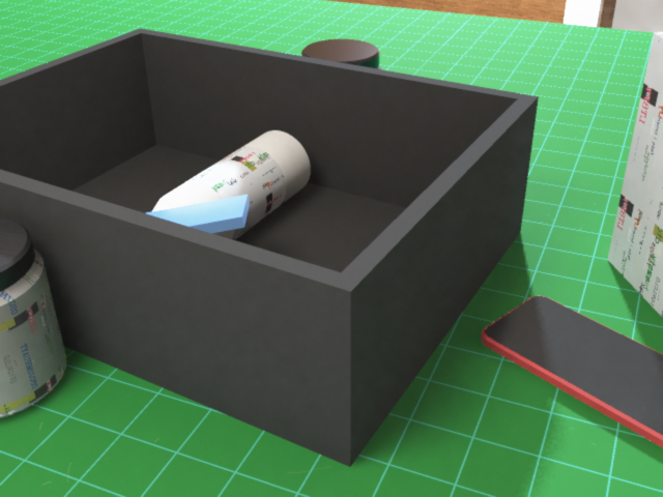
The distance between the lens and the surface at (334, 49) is 28.6 in.
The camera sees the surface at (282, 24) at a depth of 47.7 in.
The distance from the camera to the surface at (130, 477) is 17.2 in.
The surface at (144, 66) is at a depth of 30.5 in.
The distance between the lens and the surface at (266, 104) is 28.4 in.
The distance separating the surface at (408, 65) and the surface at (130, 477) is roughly 29.0 in.
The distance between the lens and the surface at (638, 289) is 23.0 in.
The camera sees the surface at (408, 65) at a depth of 40.8 in.
